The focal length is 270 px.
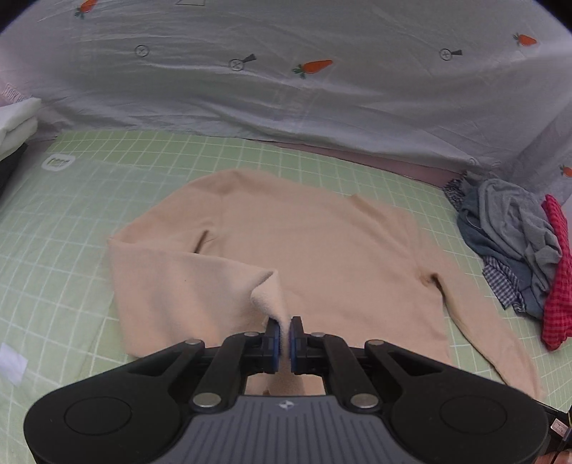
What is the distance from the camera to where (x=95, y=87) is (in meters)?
0.373

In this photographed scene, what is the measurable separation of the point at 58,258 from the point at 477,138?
2.811 feet

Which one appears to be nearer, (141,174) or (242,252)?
(242,252)

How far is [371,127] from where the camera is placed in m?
0.501

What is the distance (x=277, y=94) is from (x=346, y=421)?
1.728ft

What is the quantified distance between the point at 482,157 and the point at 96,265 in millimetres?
826

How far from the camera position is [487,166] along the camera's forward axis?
0.524 meters

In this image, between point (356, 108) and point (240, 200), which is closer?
point (240, 200)

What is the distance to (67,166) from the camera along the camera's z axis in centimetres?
37.0

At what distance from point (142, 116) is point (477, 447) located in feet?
2.131

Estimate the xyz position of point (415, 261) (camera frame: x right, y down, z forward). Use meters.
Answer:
(0.209, 0.001, 0.397)

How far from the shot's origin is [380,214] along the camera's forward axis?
431 millimetres

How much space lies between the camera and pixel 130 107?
438mm

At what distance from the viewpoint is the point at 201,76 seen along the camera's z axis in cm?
39.7

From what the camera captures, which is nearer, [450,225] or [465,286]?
[465,286]

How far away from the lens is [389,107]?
1.510 ft

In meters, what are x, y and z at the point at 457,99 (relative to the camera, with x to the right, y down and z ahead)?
(0.373, -0.350, 0.410)
